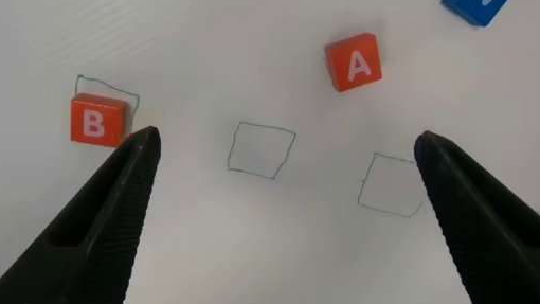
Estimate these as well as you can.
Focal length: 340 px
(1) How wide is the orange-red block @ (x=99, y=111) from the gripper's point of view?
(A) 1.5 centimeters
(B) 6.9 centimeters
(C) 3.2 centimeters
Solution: C
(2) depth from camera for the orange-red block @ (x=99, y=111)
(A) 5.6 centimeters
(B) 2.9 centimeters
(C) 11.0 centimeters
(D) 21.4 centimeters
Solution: D
